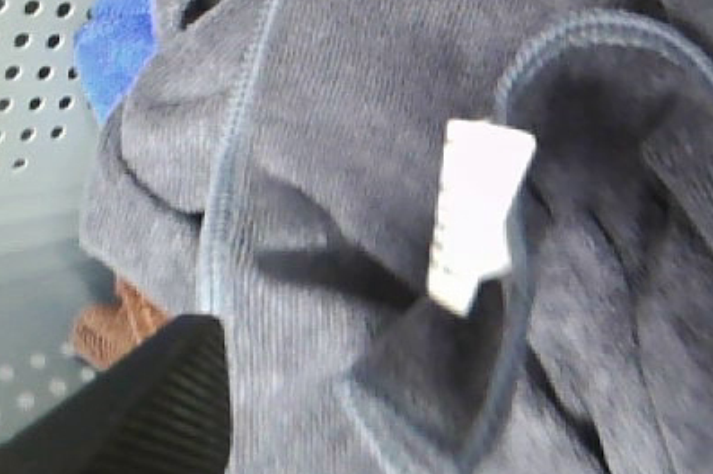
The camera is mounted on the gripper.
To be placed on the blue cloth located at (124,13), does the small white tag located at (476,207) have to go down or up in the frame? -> Up
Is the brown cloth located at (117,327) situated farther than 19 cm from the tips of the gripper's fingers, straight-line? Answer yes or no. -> No
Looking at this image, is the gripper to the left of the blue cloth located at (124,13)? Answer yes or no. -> No
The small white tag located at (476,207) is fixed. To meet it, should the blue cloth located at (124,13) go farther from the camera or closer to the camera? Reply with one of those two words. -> Closer
